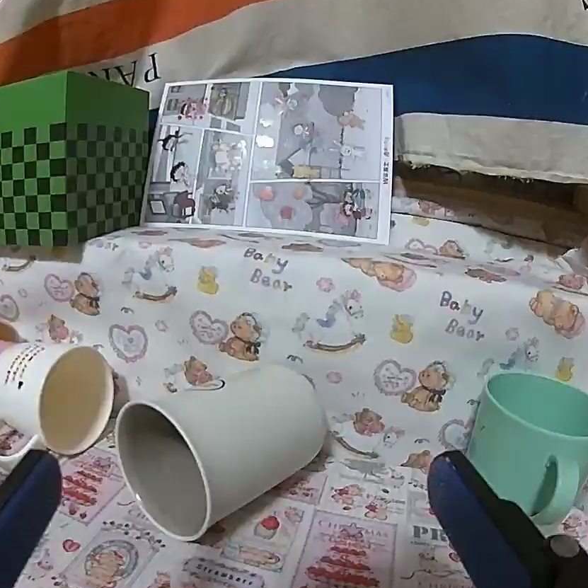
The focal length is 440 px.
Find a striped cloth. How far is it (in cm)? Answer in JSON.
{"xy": [550, 14], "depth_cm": 19.3}
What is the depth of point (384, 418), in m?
0.290
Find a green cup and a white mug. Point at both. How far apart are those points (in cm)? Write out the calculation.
Green cup: pixel (538, 439), depth ≈ 18.6 cm
White mug: pixel (199, 451), depth ≈ 19.6 cm
Difference in the image plane ≈ 17.5 cm
Depth difference = 19.6 - 18.6 = 1.0 cm
Distance = sqrt(difference in the image plane^2 + depth difference^2) = sqrt(17.5^2 + 1.0^2) = 17.5 cm
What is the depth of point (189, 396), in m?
0.228
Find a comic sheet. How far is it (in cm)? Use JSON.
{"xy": [247, 155], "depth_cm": 37.2}
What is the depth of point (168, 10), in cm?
36.1
